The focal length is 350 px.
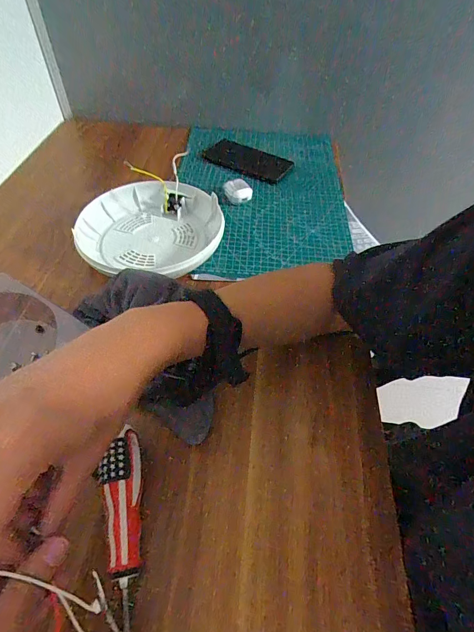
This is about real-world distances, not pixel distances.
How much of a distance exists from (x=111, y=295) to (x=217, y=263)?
0.523 ft

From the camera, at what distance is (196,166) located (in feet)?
2.09

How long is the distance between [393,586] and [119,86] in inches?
32.08

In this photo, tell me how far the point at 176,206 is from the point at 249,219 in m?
0.12

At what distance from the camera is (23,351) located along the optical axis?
394 mm

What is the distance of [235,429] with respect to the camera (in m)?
0.35

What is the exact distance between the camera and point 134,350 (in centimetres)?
23.6

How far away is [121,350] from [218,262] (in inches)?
11.06

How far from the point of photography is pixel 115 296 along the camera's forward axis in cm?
38.6

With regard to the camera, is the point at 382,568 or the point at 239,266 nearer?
the point at 382,568

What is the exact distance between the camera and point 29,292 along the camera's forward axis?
0.39 meters

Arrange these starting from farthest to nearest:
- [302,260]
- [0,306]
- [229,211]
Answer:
[229,211] → [302,260] → [0,306]

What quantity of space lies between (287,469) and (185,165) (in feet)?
1.77

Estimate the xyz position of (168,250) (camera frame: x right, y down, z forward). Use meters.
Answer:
(-0.098, -0.093, 0.497)

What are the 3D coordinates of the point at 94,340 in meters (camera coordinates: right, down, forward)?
(-0.096, 0.017, 0.232)

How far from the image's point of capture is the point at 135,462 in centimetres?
29.8

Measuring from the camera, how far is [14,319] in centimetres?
41.4

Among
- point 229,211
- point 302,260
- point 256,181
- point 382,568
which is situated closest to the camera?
point 382,568

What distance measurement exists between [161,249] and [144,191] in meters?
0.12

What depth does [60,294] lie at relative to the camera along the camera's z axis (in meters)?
0.45

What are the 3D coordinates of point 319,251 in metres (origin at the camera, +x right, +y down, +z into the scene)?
(0.124, -0.096, 0.518)

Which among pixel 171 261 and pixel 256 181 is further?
pixel 256 181
